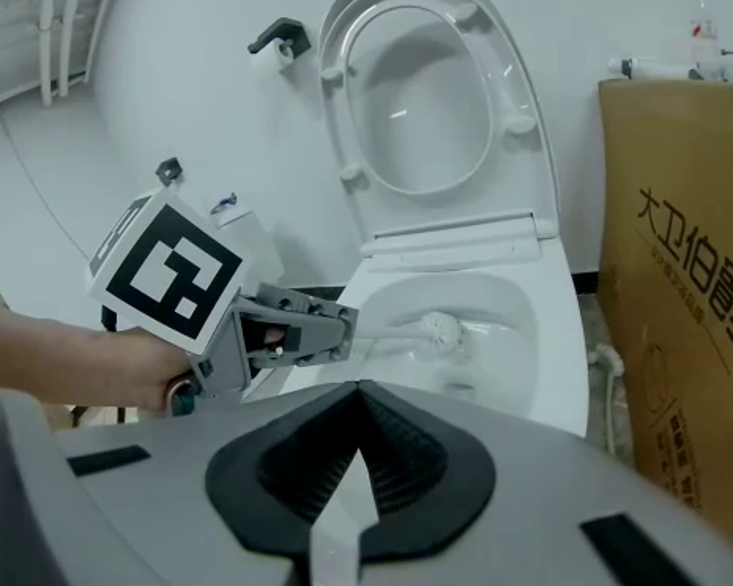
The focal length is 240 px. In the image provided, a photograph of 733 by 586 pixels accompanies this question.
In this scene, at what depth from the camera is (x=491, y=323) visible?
0.408 metres

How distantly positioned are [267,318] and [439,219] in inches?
14.28

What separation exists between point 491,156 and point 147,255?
419 millimetres

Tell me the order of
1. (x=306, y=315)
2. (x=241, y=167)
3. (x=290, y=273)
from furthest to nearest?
(x=290, y=273) > (x=241, y=167) > (x=306, y=315)

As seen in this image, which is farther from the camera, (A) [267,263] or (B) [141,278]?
(A) [267,263]

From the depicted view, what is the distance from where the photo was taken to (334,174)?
78.5 centimetres

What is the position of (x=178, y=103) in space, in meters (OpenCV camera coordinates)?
(-0.984, -0.965, 0.802)

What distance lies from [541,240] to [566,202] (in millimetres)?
401

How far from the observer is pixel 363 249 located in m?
0.506

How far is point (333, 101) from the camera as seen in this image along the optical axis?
36.3 cm

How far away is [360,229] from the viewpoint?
496 mm

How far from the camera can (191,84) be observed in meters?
0.707

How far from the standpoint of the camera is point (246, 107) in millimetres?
720

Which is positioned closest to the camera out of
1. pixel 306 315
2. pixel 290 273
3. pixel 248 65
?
pixel 306 315

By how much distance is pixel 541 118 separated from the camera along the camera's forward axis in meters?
0.243

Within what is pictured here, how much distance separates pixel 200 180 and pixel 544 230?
1569mm

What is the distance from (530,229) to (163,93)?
1.768 meters

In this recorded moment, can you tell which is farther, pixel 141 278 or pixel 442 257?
pixel 442 257

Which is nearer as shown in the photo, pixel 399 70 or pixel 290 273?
pixel 399 70

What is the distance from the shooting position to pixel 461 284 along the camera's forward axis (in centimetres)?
39.1

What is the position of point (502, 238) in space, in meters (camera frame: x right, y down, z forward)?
(0.222, -0.085, 0.352)

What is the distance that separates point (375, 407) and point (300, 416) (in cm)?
3.1

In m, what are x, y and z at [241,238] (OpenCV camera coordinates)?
(-0.475, -0.200, 0.824)
